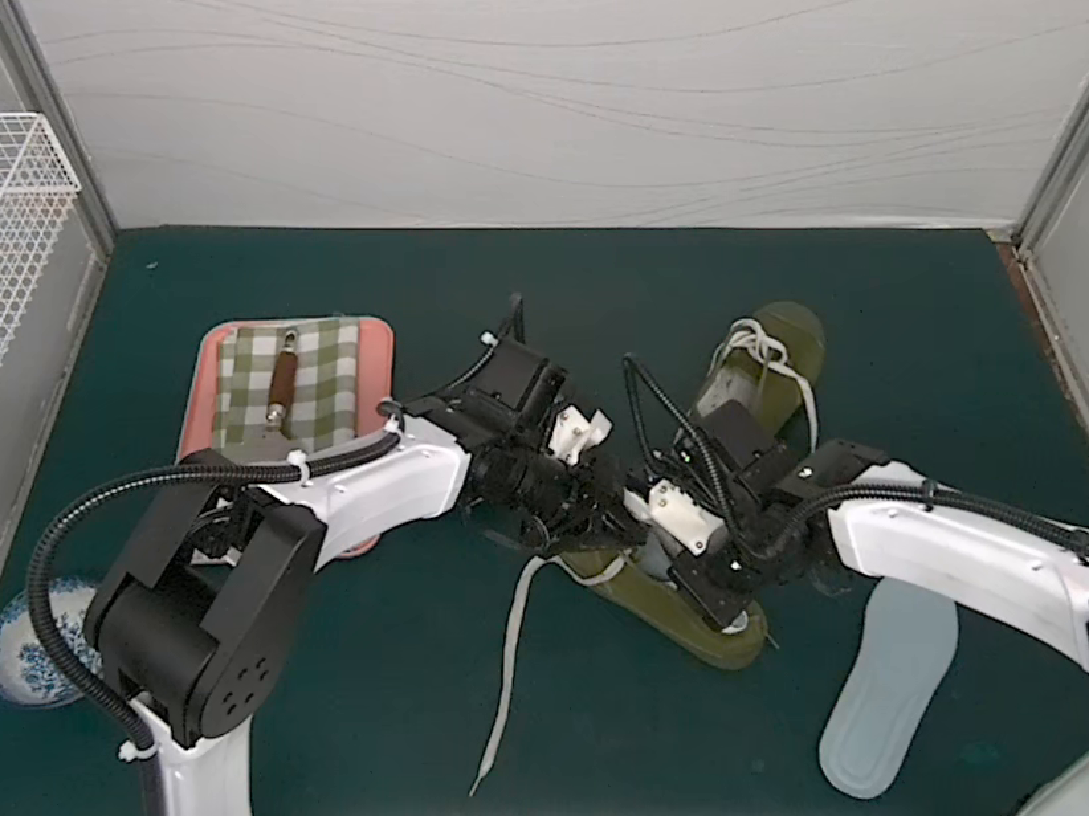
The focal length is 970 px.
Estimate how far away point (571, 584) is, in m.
0.902
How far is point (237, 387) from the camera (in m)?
1.076
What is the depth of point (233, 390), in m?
1.074
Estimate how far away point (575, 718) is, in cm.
85.6
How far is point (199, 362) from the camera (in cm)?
109.5
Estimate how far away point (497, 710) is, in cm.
85.2
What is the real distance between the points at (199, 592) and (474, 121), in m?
0.742
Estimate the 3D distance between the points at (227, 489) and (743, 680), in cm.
54.3
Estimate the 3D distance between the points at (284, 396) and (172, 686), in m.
0.581
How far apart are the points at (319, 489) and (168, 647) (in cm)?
11.2
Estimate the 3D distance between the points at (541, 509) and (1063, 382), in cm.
67.7
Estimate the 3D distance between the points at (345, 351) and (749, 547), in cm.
54.7
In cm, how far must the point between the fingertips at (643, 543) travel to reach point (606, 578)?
4.7
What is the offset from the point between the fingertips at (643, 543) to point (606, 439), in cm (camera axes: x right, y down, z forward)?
-3.2, -9.3, 1.6
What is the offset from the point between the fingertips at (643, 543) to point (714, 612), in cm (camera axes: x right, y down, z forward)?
4.7, 3.4, -9.4
